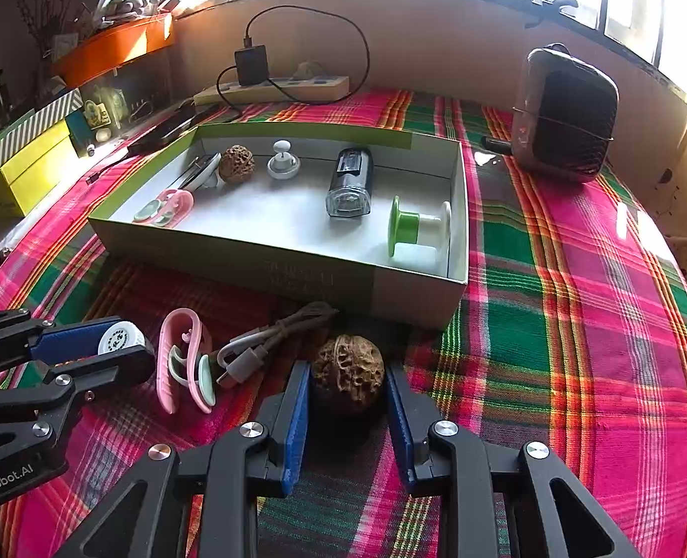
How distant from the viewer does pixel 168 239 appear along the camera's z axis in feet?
0.48

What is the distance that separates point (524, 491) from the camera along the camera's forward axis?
52mm

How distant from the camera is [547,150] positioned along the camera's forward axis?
0.23 metres

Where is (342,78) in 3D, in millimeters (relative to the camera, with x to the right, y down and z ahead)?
(-2, -306, 398)

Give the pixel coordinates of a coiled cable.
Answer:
[266,340]

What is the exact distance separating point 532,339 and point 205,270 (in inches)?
7.06

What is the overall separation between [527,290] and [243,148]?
0.737 feet

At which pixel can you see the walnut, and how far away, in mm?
(347, 374), 103 mm

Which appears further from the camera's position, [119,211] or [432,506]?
[119,211]

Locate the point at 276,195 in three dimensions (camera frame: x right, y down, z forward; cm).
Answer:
(-4.9, -6.1, 21.6)

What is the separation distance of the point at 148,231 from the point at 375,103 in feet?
1.15

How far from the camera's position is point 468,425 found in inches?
4.33

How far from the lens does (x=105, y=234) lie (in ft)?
0.54

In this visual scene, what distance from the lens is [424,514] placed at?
0.286 feet

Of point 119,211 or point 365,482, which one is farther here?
point 119,211

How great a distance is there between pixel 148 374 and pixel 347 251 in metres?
0.12

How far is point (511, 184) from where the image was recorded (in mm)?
236

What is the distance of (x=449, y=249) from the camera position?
17.4 cm

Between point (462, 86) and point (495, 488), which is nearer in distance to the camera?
point (495, 488)
